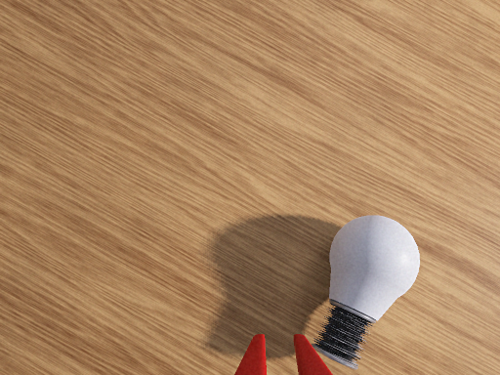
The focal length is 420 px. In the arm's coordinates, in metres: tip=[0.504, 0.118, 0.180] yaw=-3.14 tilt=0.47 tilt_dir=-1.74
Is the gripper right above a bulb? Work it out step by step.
Bulb: pixel (364, 281)
Spot straight below the gripper: (254, 310)
Gap right in the image ≈ 0.049 m
Gap up in the image ≈ 0.017 m
Image right, in the arm's axes = (cos(yaw), sin(yaw)) = (cos(-3.14), sin(-3.14)) = (-1.000, -0.002)
Image up, in the arm's axes = (-sin(yaw), cos(yaw)) = (0.002, -1.000)
Move = gap right × image right + gap up × image up = 0.049 × (-1.000, -0.002) + 0.017 × (0.002, -1.000) = (-0.049, -0.017) m
New position = tip + move = (0.504, 0.118) + (-0.049, -0.017) = (0.455, 0.101) m
Distance to move = √((-0.049)² + (-0.017)²) = 0.052 m
Lined up (within 0.02 m)? 0.052 ≥ 0.02, so no
